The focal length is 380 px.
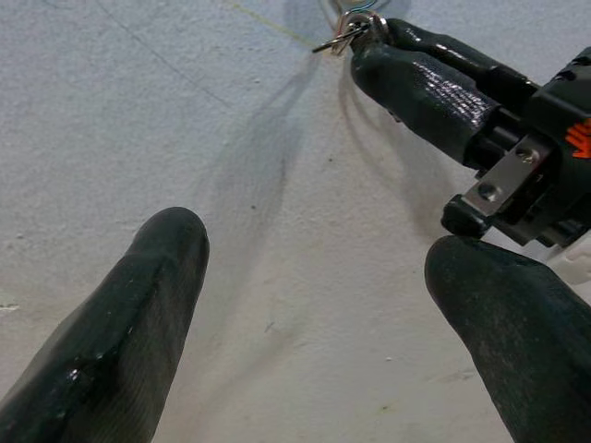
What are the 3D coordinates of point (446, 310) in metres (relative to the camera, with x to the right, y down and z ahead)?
(0.038, 0.023, 0.094)

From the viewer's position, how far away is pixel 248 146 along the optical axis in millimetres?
194

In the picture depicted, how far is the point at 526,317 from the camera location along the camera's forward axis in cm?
6.7

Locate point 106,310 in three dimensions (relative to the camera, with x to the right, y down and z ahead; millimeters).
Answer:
(-31, 15, 61)

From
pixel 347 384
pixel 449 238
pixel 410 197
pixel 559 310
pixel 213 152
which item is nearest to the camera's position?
pixel 559 310

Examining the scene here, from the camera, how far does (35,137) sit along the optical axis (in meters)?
0.171

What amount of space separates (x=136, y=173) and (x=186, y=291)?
0.125 m

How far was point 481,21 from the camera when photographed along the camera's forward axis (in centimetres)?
18.8

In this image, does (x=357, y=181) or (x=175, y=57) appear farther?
(x=357, y=181)

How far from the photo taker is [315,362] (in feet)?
0.879

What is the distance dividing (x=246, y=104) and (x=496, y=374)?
0.154 metres

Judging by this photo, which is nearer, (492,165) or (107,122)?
(492,165)

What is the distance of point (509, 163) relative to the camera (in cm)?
10.7

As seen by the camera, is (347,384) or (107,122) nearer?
(107,122)

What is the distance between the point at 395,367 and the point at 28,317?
0.804ft

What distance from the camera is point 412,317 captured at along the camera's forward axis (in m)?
0.267

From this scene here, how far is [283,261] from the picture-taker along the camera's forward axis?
8.95 inches

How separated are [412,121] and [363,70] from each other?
0.120 feet

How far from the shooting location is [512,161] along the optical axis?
10.8cm

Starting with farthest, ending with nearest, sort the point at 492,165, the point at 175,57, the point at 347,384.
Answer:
1. the point at 347,384
2. the point at 175,57
3. the point at 492,165

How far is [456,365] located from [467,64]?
246 millimetres

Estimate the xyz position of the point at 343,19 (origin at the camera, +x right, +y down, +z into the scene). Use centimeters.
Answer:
(2.2, -9.3, 17.3)

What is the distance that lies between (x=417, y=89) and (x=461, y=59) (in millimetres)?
22
